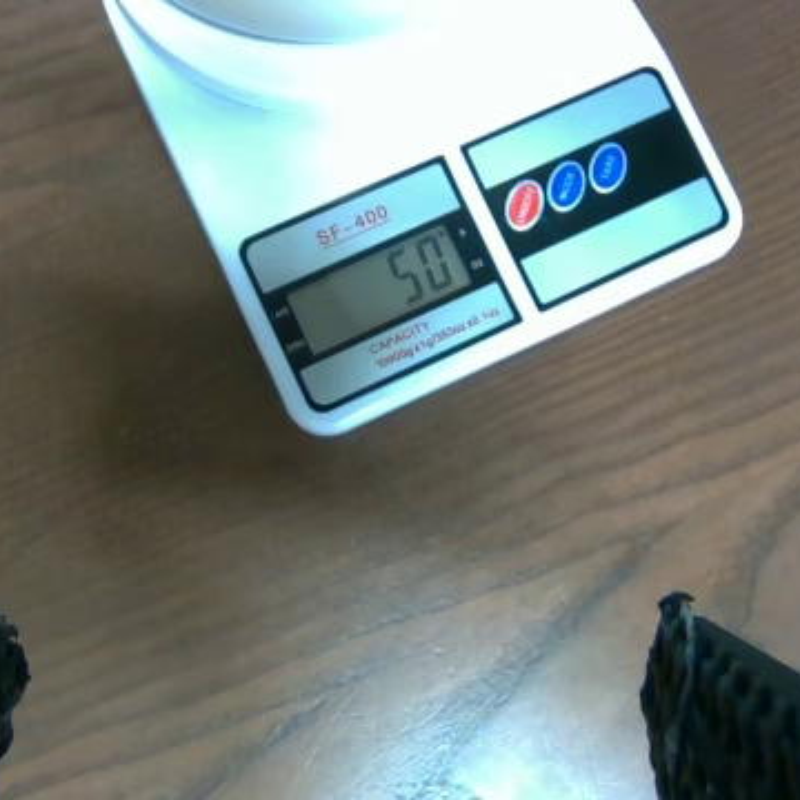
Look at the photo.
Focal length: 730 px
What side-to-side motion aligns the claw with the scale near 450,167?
33 millimetres to the right, roughly.
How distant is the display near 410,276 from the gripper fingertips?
138 millimetres.
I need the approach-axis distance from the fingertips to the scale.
Close to 154 millimetres.
